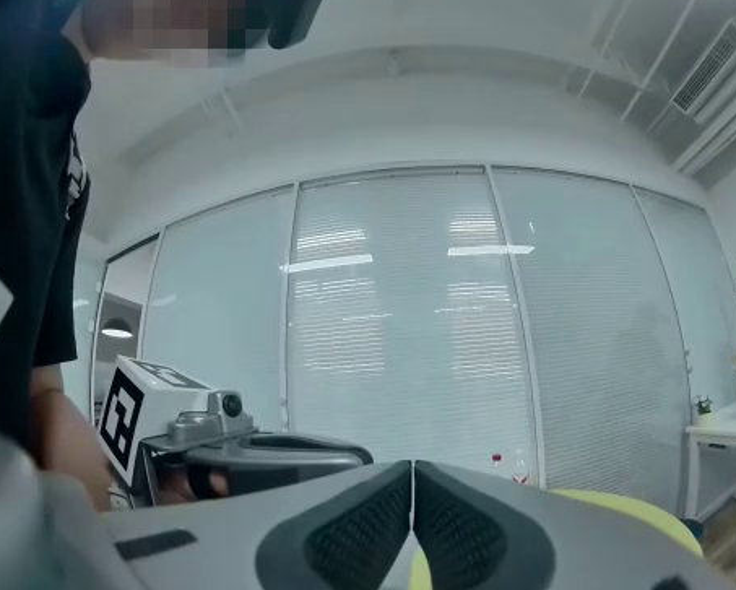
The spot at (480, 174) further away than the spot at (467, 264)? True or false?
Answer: True
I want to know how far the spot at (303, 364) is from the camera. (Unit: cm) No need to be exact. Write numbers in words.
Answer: One hundred nine centimetres
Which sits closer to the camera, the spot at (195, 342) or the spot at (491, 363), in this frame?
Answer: The spot at (491, 363)
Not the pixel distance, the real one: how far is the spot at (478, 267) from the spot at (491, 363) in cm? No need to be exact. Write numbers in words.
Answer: Forty-six centimetres
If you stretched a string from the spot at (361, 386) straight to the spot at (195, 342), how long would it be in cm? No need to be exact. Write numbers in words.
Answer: Ninety-seven centimetres
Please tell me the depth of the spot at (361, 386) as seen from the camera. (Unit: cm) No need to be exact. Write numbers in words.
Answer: One hundred one centimetres
